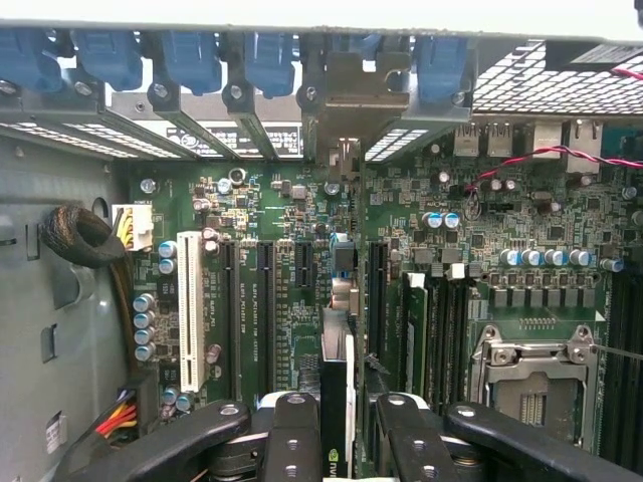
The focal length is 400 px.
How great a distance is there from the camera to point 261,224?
0.219 m

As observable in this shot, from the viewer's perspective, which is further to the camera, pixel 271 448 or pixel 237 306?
pixel 237 306

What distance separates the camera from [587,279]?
0.747ft

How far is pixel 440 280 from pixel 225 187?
5.04 inches

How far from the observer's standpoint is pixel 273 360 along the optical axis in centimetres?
22.4

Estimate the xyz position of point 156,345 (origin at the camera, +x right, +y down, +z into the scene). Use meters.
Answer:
(-0.093, 0.056, 0.221)

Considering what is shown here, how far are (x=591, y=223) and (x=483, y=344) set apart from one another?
0.319 ft

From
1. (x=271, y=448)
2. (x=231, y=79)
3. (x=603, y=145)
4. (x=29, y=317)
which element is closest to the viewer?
(x=271, y=448)

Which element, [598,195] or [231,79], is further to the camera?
[598,195]

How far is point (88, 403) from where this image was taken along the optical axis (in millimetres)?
189

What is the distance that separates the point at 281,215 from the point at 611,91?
15.6 centimetres

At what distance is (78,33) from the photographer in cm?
9.0

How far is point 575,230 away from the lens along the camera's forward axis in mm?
225

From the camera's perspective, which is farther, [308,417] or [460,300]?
[460,300]

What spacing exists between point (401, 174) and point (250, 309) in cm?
11.3

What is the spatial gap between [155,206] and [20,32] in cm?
13.1

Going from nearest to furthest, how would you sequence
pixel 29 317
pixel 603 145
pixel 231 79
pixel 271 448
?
pixel 271 448 < pixel 231 79 < pixel 29 317 < pixel 603 145

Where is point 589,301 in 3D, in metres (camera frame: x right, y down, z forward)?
(0.154, 0.032, 0.224)

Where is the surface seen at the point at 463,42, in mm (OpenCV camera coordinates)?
(33, -48, 92)

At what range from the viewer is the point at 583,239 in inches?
8.89

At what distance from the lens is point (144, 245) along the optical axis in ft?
0.675

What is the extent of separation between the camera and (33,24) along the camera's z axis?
6.7cm

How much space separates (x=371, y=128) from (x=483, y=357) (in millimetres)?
145
